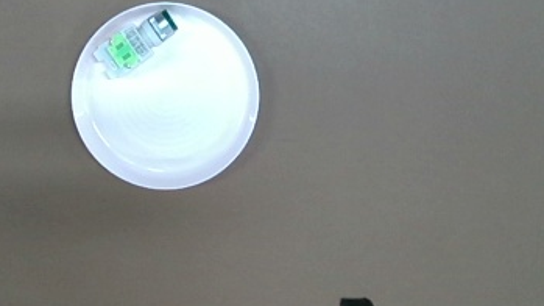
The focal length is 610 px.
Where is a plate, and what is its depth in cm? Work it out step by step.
Location: (164, 125)
Edge pixels: (165, 2), (165, 189)
Size in the image = 189 − 2 = 187 px
Real size ≈ 18.6 cm
Depth = focal length × real size / size in the image = 610 × 18.6 / 187 = 60.7 cm
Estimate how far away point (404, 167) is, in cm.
61.6
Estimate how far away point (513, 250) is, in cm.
62.3
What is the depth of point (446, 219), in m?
0.620
